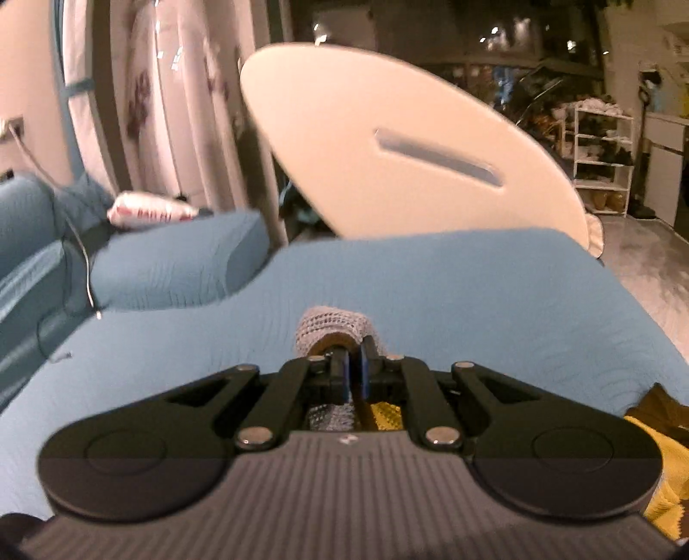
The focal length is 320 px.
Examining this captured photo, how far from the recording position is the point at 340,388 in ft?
0.30

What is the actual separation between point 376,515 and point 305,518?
0.035 ft

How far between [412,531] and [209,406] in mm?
52

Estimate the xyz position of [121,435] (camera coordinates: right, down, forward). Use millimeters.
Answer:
(-48, 34, 47)

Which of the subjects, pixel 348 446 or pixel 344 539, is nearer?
pixel 344 539

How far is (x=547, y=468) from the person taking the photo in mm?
41

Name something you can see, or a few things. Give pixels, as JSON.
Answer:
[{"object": "blue cushion", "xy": [172, 262]}, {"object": "sweater", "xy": [333, 325]}, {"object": "white packet", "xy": [150, 211]}, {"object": "white oval tabletop", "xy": [409, 150]}]

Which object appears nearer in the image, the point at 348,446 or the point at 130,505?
the point at 130,505

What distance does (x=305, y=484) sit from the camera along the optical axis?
44mm

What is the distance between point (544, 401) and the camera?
62mm

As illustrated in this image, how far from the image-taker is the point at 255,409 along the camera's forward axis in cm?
6.6

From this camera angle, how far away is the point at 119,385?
0.28 meters

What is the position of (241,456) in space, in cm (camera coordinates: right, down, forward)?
(-2.0, 3.4, 5.0)

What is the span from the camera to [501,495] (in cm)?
3.8

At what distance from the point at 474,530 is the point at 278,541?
0.093 feet

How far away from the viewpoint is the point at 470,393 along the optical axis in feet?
0.24
